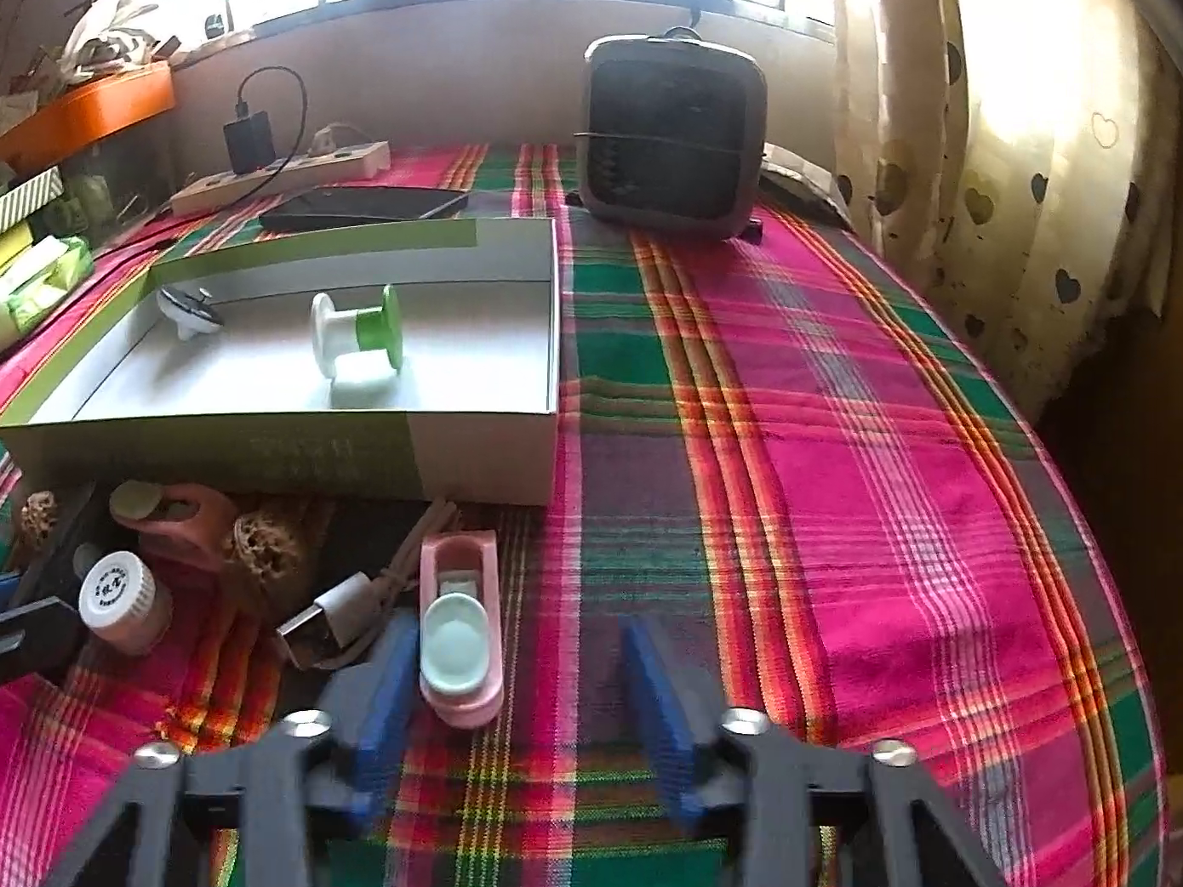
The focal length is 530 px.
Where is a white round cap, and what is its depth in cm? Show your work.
Location: (454, 651)
Endpoints: (420, 644), (488, 644)
Size in pixels = 488 - 420 = 68 px
Actual size ≈ 1.4 cm
Depth = focal length · actual size / size in pixels = 530 · 1.4 / 68 = 10.9 cm
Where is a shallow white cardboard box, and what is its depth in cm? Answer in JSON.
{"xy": [454, 440], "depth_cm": 13.2}
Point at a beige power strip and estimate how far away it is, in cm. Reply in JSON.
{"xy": [350, 163], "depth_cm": 41.2}
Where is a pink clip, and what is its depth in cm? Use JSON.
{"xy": [468, 551], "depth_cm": 12.2}
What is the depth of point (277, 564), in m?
0.120
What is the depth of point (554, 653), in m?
0.125
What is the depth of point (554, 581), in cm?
13.8
